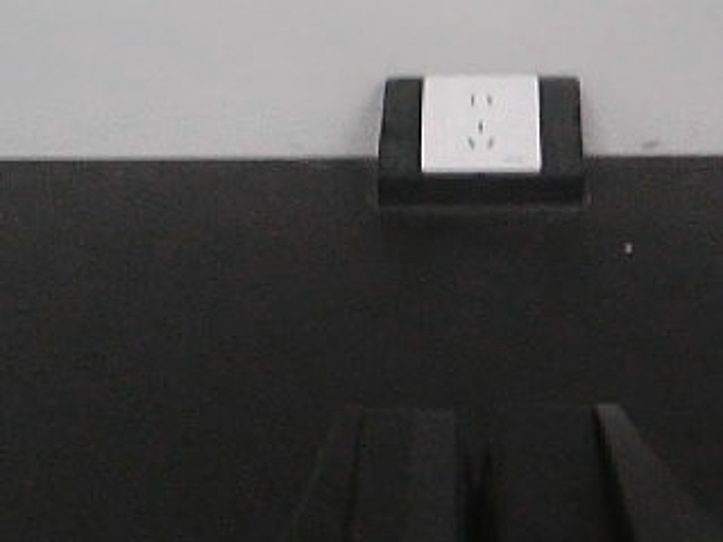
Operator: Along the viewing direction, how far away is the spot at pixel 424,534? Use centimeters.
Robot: 9.5 cm from the camera.
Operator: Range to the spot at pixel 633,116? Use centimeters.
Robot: Looks like 84.1 cm.
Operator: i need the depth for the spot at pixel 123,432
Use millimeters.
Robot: 595 mm, roughly.
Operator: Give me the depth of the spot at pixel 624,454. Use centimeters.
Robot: About 10.8 cm.
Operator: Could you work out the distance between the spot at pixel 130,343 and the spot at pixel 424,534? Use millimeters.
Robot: They're about 591 mm apart.
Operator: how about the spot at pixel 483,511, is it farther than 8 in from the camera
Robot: No.
